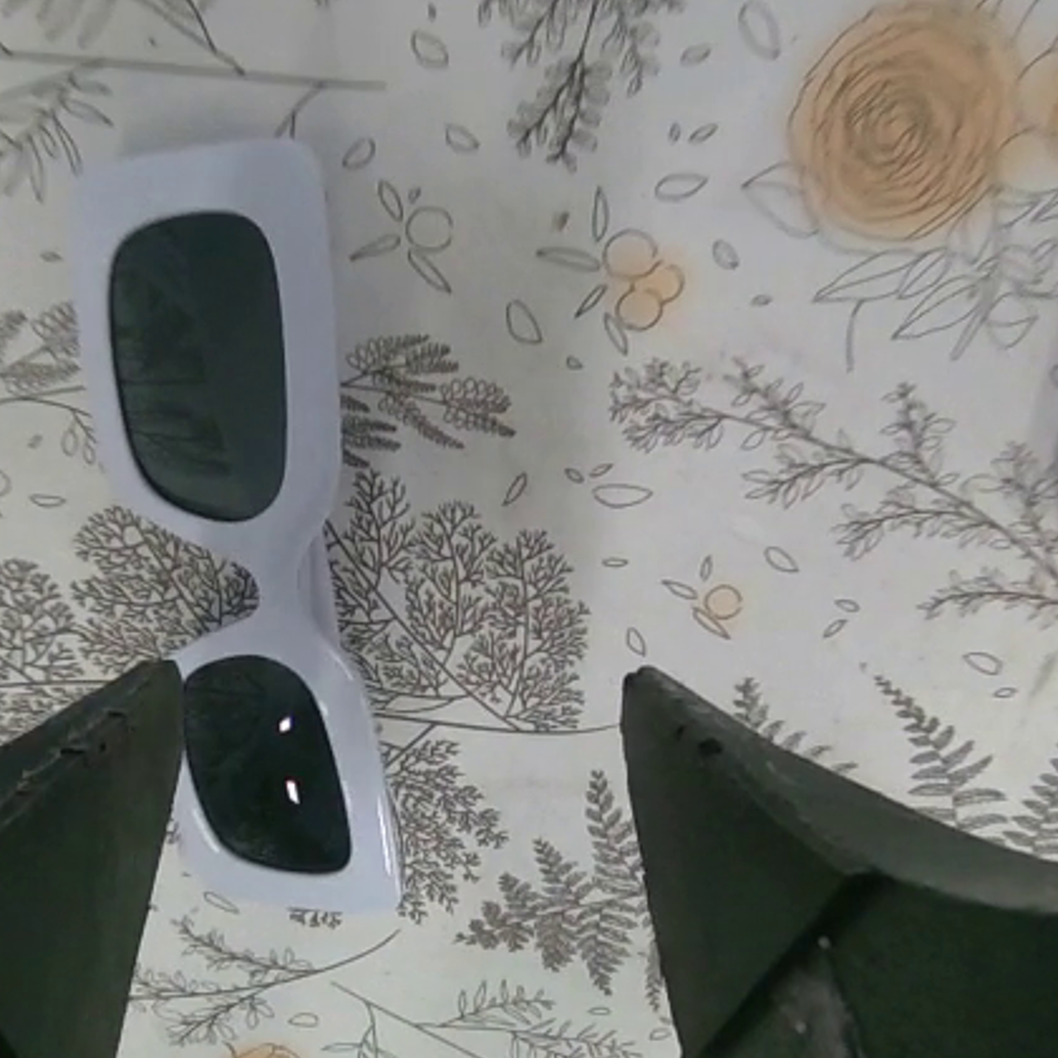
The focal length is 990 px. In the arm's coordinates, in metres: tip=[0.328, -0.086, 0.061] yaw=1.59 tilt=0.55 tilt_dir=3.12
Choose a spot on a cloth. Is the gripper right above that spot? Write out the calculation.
Cloth: pixel (734, 245)
Where the gripper would land: (394, 574)
Error right in the picture ≈ 0.062 m
Error up in the picture ≈ 0.065 m
Picture right, in the arm's axes = (cos(yaw), sin(yaw)) = (cos(1.59), sin(1.59)) = (-0.019, 1.000)
Picture up, in the arm's axes = (-sin(yaw), cos(yaw)) = (-1.000, -0.019)
Move = error right * picture right + error up * picture up = 0.062 * (-0.019, 1.000) + 0.065 * (-1.000, -0.019) = (-0.066, 0.061) m
Target = tip + move = (0.328, -0.086) + (-0.066, 0.061) = (0.262, -0.025) m
Distance to move = sqrt((-0.066)^2 + 0.061^2) = 0.090 m
Lined up (within 0.02 m)? 0.090 >= 0.02, so no
